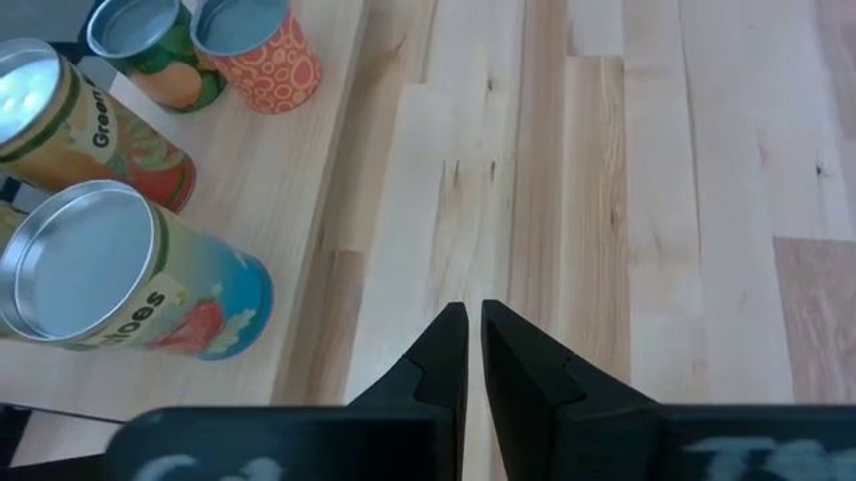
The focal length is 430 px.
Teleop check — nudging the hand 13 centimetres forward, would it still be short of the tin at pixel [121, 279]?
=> No.
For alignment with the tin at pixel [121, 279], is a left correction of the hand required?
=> Yes.
